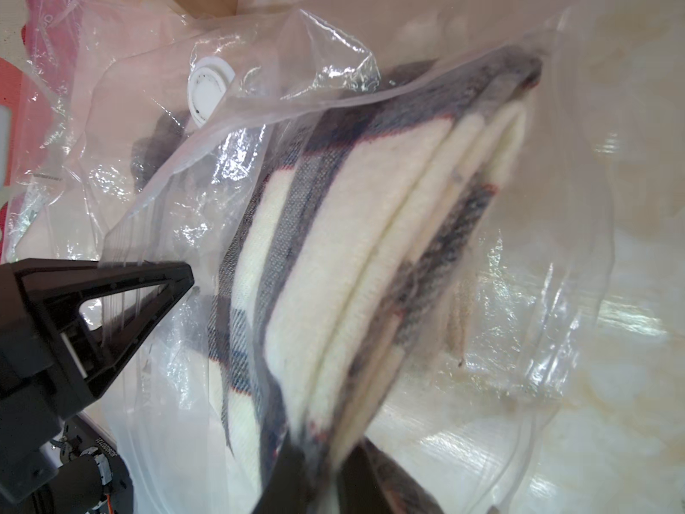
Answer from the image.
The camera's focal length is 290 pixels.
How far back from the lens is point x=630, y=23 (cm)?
Its depth is about 19.4 cm.
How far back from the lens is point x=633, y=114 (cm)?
Its depth is about 19.3 cm.
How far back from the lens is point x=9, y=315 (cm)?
Its depth is about 9.8 cm.
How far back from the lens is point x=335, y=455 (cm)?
Its depth is about 7.0 cm.
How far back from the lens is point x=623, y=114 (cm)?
Its depth is about 19.5 cm.
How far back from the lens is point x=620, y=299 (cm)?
Its depth is about 19.5 cm.
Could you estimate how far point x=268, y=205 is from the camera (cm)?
The camera is 12.4 cm from point x=268, y=205.
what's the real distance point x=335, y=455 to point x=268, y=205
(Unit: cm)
Straight line: 9.1 cm.
